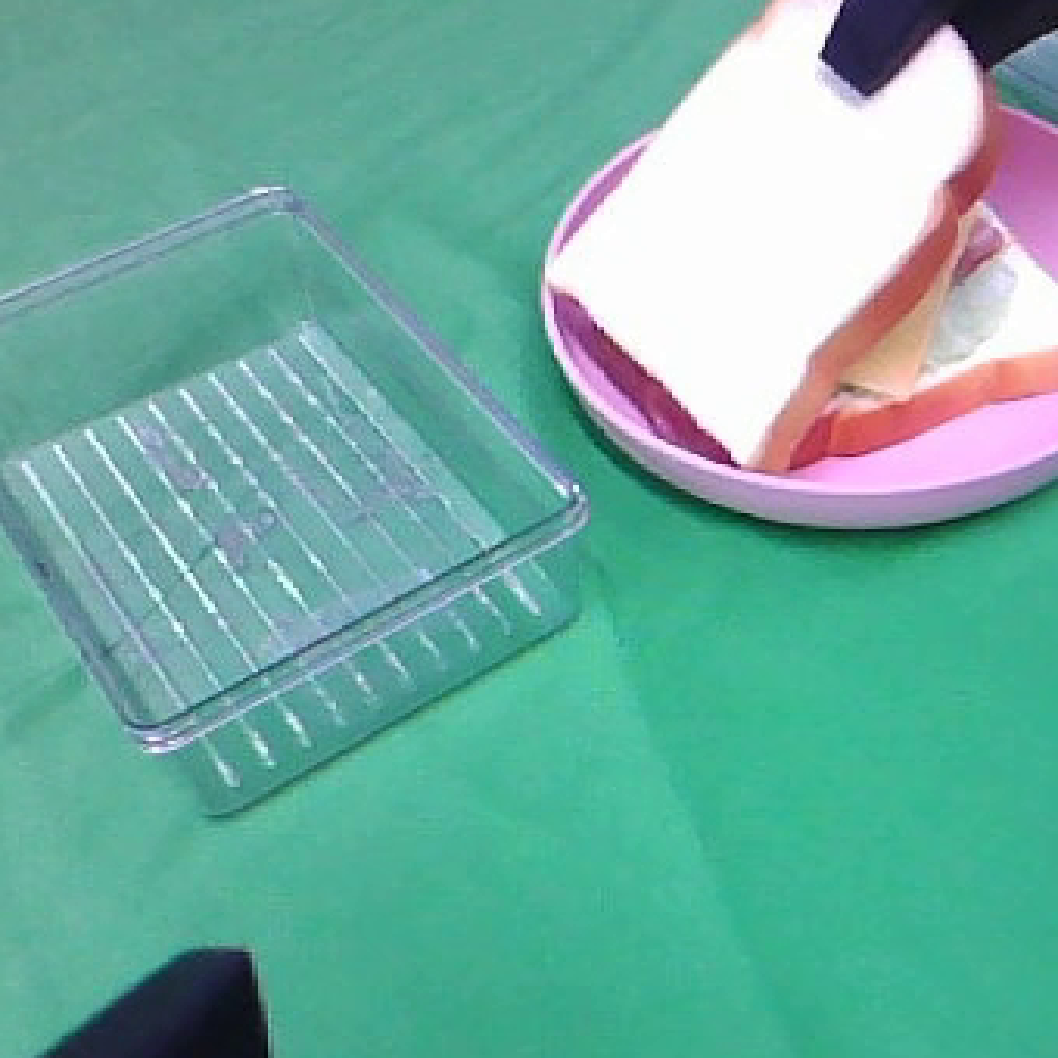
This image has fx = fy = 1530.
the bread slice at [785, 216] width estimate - 13 centimeters
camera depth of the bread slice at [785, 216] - 47 centimeters
